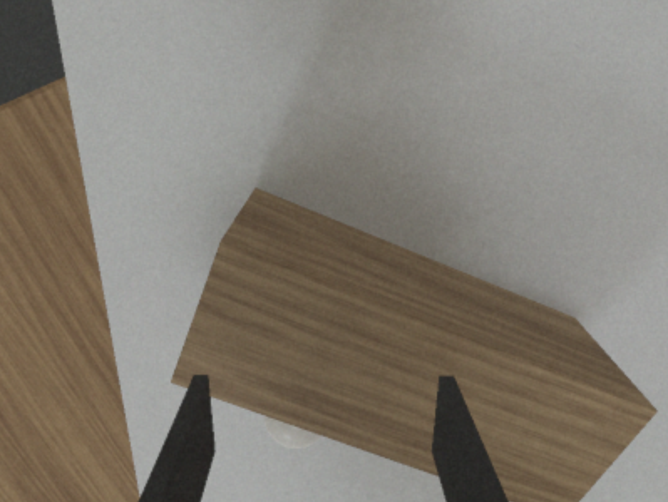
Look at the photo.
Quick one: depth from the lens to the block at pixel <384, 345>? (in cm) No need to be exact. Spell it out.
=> Fourteen centimetres.
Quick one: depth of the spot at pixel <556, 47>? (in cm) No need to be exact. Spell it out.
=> Sixteen centimetres.
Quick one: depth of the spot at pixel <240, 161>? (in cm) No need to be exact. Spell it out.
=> Eighteen centimetres.
